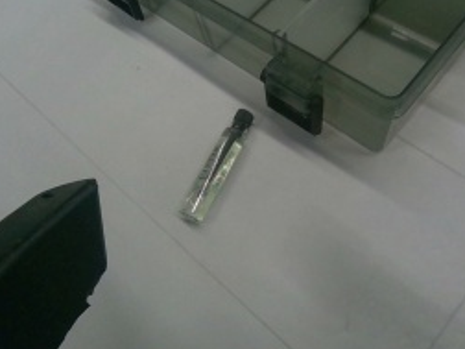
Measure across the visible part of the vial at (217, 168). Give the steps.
Real size ~ 5.2 cm
Edge pixels: (188, 220), (248, 114)
Size in the image = sqrt((248 - 188)**2 + (220 - 114)**2) = 122 px
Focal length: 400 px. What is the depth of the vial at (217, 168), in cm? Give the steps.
Distance = focal length * real size / size in the image = 400 * 5.2 / 122 = 17.0 cm
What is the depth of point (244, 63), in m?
0.18
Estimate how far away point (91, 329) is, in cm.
15.2
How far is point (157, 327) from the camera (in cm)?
14.9
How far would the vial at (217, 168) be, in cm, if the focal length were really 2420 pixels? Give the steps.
Distance = focal length * real size / size in the image = 2420 * 5.2 / 122 = 103.1 cm
